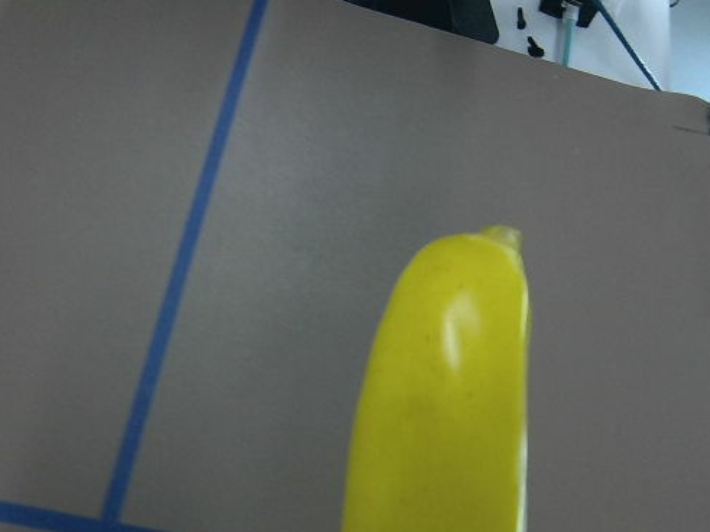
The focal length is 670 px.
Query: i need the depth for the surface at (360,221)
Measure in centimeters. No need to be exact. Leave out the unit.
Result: 46
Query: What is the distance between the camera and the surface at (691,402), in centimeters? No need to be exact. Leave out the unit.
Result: 44
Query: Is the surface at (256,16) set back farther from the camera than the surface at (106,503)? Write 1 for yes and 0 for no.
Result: 1
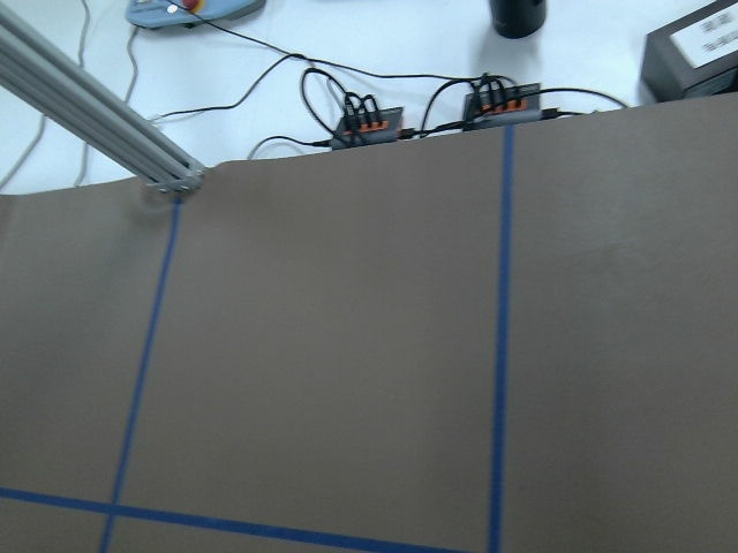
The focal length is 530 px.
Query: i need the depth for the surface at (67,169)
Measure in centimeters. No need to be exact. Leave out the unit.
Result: 80
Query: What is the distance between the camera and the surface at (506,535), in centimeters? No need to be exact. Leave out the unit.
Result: 41
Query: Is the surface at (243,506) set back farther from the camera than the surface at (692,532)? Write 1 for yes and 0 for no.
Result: 1
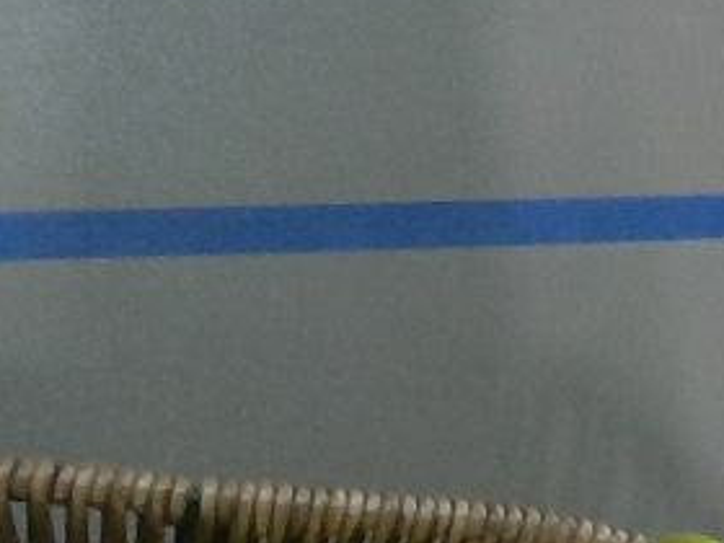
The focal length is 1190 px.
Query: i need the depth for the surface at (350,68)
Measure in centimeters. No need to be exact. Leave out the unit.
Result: 26
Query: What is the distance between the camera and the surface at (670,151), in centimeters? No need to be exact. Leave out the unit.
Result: 27
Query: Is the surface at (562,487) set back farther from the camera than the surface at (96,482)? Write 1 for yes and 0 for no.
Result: 1
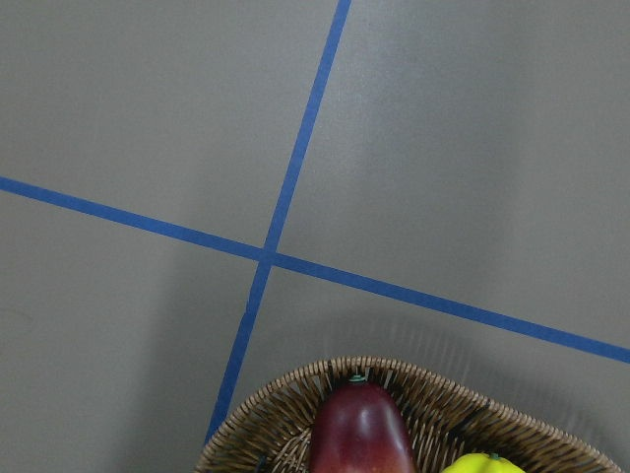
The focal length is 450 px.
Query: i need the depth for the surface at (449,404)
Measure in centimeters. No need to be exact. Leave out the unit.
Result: 30
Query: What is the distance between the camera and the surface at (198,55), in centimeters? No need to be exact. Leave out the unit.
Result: 37
